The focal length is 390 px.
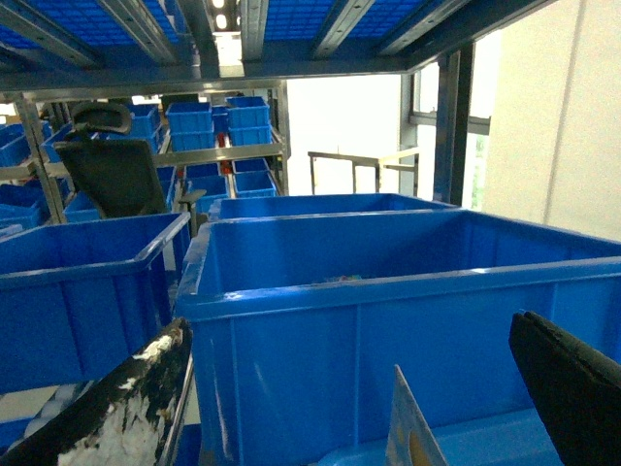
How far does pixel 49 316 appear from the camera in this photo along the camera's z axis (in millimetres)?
514

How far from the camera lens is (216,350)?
0.966ft

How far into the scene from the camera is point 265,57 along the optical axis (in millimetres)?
830

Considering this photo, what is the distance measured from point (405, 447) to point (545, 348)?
18.5 centimetres

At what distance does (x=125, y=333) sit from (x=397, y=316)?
40.9 cm

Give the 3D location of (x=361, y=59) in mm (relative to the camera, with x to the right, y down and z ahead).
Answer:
(95, -417, 880)

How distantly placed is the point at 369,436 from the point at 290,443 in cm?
7.3

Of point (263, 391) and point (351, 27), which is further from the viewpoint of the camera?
point (351, 27)

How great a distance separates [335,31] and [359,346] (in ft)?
2.009

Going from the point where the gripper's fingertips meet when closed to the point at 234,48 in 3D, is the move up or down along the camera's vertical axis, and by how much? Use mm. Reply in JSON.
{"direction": "up", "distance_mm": 423}

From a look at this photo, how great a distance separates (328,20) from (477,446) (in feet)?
2.325

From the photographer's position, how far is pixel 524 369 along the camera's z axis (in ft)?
0.323

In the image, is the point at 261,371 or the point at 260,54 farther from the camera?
the point at 260,54

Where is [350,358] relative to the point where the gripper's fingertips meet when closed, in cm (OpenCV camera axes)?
(1.8, 7.5, 22.8)

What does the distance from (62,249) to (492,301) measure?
91.0 cm

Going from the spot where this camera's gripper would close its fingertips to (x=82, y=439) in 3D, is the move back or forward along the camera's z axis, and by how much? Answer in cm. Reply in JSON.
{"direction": "back", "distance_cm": 3.8}

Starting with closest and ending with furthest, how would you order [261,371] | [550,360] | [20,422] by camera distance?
1. [550,360]
2. [261,371]
3. [20,422]

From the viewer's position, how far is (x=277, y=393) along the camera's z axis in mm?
319

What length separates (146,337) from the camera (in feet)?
1.845

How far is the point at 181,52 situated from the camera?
78.7cm

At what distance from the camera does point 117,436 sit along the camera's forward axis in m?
0.068

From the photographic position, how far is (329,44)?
776mm

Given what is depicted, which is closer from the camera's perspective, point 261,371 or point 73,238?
point 261,371

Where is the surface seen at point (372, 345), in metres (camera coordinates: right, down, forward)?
(0.045, 0.087, 0.331)

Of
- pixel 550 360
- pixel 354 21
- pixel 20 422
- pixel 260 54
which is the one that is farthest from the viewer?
pixel 260 54

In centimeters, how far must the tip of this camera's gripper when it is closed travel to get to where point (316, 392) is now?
25.1

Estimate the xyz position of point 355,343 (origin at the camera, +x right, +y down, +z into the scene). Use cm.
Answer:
(3.0, 8.4, 32.5)
